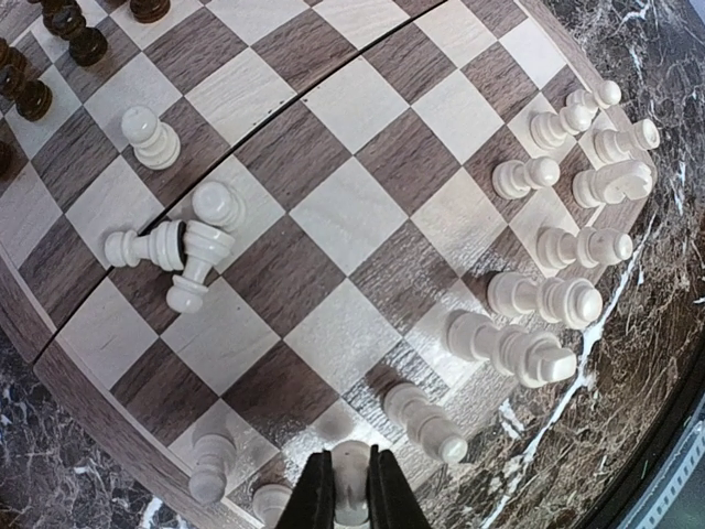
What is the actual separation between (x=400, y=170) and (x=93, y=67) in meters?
0.128

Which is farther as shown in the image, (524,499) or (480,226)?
(524,499)

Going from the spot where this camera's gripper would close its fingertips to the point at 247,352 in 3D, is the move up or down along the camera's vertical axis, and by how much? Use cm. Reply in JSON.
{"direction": "up", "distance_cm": 2.5}

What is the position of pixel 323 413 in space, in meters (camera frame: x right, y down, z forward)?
(-0.007, 0.053, 0.128)

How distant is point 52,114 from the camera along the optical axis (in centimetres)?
10.9

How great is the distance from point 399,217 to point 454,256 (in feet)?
0.084

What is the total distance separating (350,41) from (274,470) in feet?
0.539

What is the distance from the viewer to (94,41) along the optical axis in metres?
0.104

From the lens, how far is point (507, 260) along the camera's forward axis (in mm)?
140

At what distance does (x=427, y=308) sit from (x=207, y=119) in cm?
10.3

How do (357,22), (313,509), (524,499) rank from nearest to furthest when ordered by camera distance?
(313,509) → (357,22) → (524,499)

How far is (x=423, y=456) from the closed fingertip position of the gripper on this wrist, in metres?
0.057

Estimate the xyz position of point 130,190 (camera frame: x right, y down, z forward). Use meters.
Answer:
(-0.074, -0.026, 0.115)

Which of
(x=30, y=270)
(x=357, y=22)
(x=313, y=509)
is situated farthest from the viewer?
(x=357, y=22)

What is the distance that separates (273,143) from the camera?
12.4 centimetres

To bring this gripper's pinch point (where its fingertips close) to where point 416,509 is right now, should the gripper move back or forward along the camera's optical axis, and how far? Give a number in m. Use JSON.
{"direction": "back", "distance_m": 0.028}

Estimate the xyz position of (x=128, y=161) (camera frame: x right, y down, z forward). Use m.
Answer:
(-0.075, -0.037, 0.115)

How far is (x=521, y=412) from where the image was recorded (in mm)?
171

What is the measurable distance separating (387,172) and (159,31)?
0.348 ft

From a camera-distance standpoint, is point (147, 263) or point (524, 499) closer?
point (147, 263)

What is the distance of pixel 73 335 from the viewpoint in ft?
0.366

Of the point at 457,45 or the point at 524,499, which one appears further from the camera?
the point at 524,499

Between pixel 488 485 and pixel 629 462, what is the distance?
0.130 meters

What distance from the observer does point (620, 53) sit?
188 mm

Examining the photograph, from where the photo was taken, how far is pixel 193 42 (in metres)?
0.118

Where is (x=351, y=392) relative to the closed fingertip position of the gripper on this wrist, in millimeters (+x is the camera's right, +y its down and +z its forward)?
(1, -9, 37)

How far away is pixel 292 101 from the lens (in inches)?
4.93
